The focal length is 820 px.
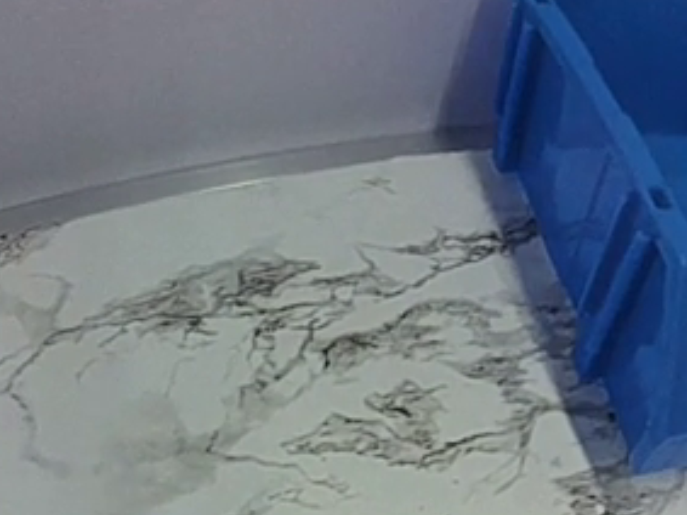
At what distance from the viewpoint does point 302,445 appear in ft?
1.101

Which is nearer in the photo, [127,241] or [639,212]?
[639,212]

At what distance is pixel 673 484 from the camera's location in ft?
1.072

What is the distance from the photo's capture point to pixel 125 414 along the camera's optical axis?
0.343 m

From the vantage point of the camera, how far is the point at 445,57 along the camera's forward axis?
445 millimetres

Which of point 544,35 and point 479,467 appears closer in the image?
point 479,467

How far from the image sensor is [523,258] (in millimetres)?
409

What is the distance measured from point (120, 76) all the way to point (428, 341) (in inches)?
7.95

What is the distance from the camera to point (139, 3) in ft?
1.222

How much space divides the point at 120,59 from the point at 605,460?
297 mm

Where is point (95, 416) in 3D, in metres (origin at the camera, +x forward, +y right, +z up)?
(0.341, -0.108, -0.066)

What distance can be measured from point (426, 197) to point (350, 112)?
0.068m

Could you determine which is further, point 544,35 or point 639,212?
point 544,35

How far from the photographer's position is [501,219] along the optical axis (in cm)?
42.6

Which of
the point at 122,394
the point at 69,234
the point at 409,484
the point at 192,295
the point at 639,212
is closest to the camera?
the point at 639,212

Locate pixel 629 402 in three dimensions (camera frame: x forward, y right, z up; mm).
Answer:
(317, 117, -57)

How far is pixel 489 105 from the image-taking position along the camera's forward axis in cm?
47.7

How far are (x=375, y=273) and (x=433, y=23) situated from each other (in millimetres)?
140

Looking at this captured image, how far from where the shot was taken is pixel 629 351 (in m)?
0.312

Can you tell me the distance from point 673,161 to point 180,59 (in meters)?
0.283

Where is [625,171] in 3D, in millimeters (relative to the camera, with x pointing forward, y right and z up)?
(294, 104, 34)

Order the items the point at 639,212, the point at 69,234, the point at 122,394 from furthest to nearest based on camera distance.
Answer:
the point at 69,234 > the point at 122,394 > the point at 639,212

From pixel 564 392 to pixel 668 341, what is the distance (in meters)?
0.092
